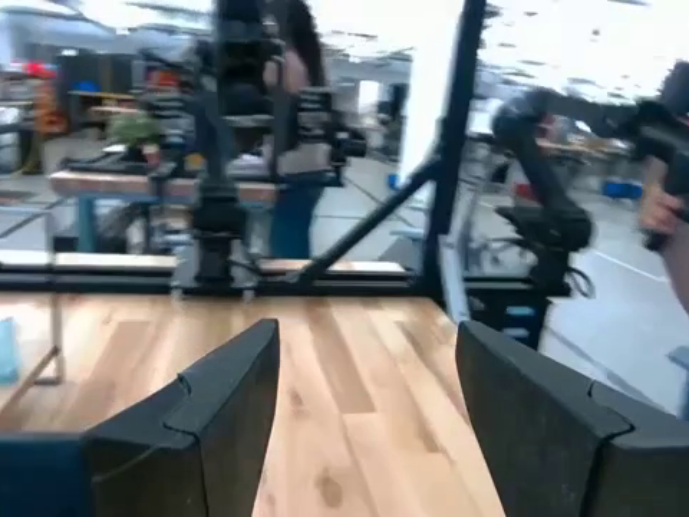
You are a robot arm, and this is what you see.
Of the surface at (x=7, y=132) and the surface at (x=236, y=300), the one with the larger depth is the surface at (x=7, y=132).
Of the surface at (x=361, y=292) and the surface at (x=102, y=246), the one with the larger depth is the surface at (x=102, y=246).
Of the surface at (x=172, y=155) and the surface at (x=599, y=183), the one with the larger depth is the surface at (x=599, y=183).
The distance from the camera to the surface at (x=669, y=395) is 2.24m.
